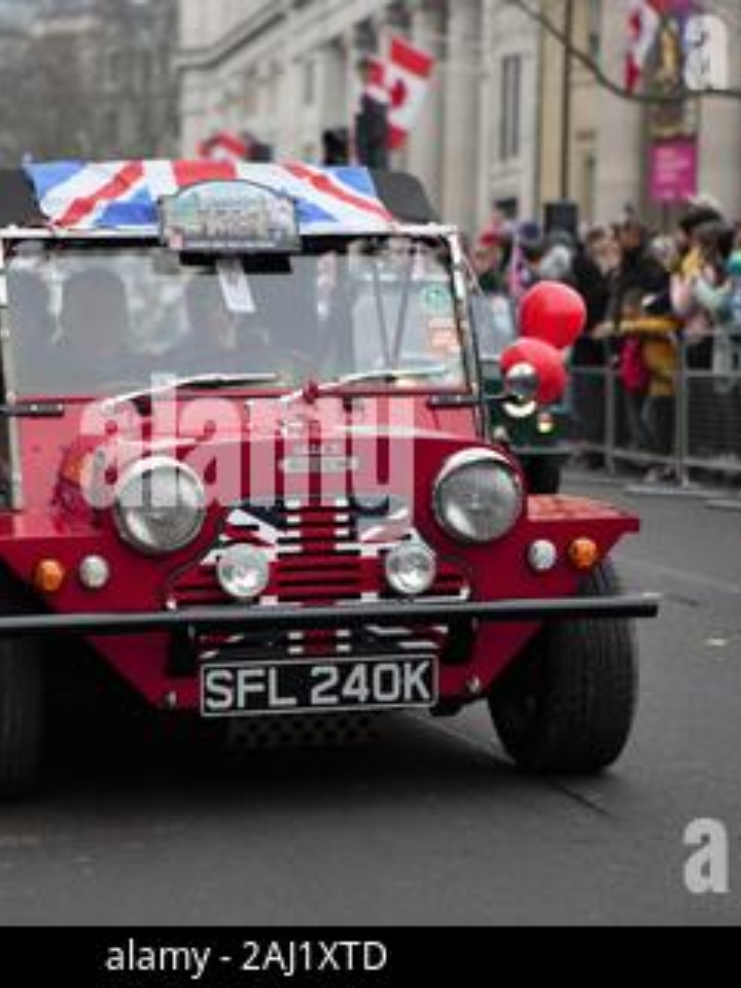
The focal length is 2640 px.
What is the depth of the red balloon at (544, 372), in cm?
1000.0
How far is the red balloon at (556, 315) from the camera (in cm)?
973.4
